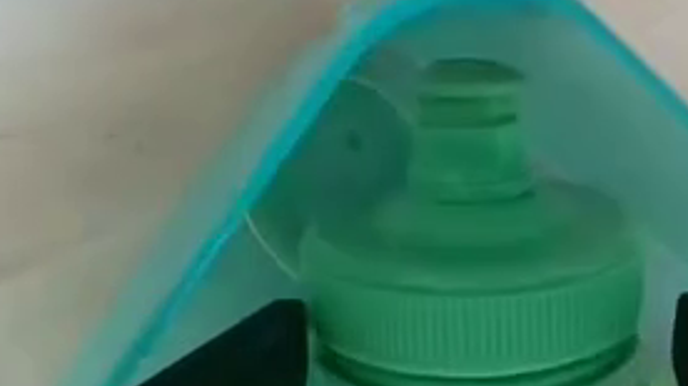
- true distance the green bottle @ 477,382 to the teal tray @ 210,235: 2.2 in
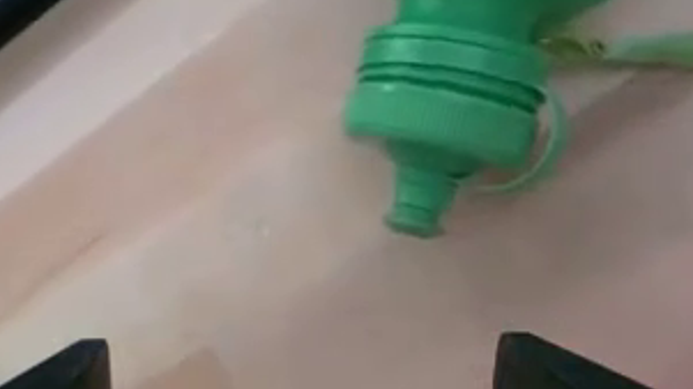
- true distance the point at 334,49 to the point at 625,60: 3.3 in
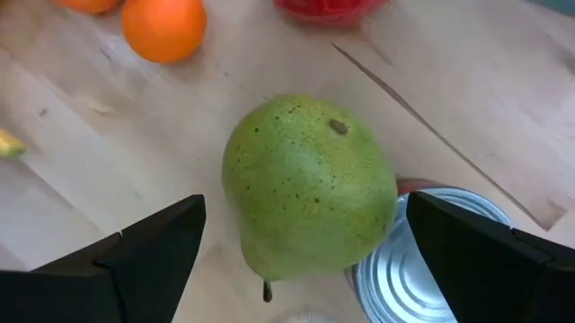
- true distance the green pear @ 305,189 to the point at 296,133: 0.9 in
